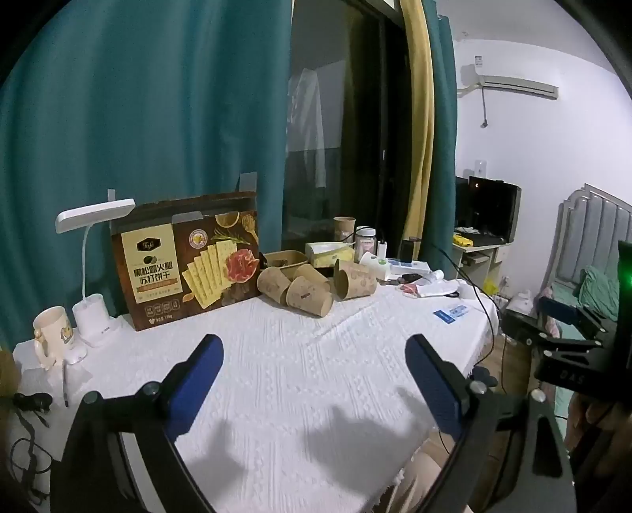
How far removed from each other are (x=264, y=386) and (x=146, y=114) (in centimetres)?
60.1

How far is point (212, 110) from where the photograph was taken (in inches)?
18.67

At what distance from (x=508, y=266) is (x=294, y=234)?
1835mm

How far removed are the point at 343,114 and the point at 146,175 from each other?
121.2 cm

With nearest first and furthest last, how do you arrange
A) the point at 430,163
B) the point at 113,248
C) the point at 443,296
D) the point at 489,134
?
the point at 113,248
the point at 443,296
the point at 430,163
the point at 489,134

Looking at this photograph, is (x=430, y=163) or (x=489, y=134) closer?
(x=430, y=163)

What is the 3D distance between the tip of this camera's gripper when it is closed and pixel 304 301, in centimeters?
37.7

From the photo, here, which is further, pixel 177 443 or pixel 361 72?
pixel 361 72

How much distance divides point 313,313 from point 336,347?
105 millimetres

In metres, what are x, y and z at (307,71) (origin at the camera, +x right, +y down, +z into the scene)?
(-0.033, -1.312, 1.217)

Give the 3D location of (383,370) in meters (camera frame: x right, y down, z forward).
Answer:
(0.117, 0.167, 0.365)

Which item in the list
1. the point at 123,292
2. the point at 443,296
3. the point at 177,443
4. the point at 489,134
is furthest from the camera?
the point at 489,134

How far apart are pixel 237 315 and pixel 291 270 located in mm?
185

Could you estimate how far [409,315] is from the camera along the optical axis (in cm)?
51.4

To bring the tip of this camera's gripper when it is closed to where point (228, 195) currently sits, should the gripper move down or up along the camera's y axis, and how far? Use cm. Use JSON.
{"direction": "up", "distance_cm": 18.9}

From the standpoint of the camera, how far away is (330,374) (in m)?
0.36

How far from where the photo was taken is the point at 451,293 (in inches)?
23.46

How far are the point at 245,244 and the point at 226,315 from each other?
0.544ft

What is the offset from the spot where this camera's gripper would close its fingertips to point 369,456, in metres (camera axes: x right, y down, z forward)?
(0.068, 0.190, 0.091)

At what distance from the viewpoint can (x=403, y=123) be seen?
1.04m

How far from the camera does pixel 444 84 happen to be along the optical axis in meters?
0.84

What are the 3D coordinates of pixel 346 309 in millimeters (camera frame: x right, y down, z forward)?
(77, 91, 545)

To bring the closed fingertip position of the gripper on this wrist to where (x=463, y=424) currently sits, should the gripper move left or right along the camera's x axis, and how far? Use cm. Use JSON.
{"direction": "right", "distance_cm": 4.9}

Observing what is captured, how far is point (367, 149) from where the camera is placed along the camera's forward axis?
3.943ft

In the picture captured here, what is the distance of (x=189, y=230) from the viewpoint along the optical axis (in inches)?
17.26

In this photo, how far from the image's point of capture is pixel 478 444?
0.137 ft
